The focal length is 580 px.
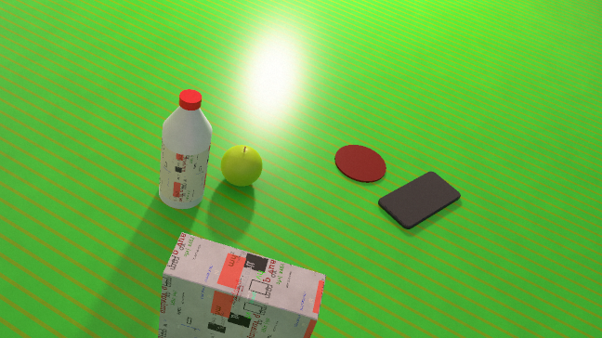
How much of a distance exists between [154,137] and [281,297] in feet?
1.693

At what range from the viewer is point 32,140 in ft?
2.995

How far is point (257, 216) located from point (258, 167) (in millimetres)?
77

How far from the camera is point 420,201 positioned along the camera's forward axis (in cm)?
98.7

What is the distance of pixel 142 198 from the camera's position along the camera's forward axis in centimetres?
87.6

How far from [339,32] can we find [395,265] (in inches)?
26.25

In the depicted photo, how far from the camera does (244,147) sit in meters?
0.899

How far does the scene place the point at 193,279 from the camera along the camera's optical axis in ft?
1.777

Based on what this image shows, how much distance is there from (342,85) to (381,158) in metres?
0.221

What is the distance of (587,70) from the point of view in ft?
4.823

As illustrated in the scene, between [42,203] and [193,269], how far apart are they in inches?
15.47

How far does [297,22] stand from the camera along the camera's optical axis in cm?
135.5

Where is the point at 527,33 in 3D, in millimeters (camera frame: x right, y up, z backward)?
(589, 353, -1550)

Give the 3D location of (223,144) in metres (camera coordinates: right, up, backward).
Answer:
(-0.134, 0.043, -1.001)

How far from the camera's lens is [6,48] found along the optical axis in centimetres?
106.7

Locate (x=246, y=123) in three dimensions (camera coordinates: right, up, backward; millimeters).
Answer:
(-99, 82, -1053)

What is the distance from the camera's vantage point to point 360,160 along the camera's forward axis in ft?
3.412
